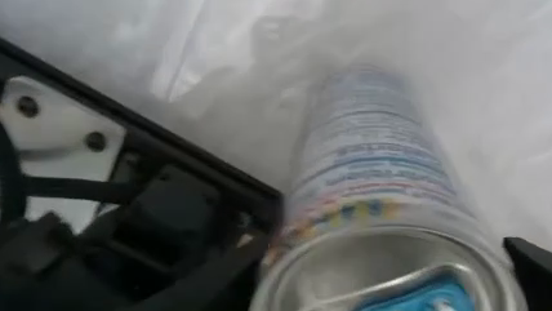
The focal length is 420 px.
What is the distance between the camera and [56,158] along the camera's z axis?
0.684 ft

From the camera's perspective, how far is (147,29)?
20.4 cm

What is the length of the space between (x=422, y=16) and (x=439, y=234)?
13.9 centimetres

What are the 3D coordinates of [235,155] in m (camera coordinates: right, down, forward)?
(-0.020, 0.000, 0.224)

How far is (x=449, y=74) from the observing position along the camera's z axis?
0.193 meters

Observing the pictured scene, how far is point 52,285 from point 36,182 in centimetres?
11.5

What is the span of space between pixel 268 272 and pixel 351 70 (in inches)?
5.37

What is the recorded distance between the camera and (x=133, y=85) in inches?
8.50

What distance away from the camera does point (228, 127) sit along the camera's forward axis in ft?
0.716

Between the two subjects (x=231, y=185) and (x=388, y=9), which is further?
(x=231, y=185)

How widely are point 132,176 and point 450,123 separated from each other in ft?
0.503

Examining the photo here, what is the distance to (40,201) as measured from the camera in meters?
0.213

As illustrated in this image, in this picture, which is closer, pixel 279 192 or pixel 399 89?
pixel 399 89

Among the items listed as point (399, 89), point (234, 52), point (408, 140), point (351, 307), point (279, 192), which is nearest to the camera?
point (351, 307)

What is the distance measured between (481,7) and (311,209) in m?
0.146

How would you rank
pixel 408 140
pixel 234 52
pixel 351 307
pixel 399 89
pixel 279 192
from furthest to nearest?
pixel 279 192, pixel 234 52, pixel 399 89, pixel 408 140, pixel 351 307

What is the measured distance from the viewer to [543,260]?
79 millimetres

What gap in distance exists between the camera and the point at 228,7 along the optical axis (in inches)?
7.67

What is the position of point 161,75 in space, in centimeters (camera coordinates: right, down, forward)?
(-5.3, -3.8, 21.2)

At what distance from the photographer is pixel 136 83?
8.47 inches

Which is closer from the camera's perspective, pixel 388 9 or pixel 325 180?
pixel 325 180

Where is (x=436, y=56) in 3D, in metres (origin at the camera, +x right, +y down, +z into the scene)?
(0.075, -0.047, 0.190)
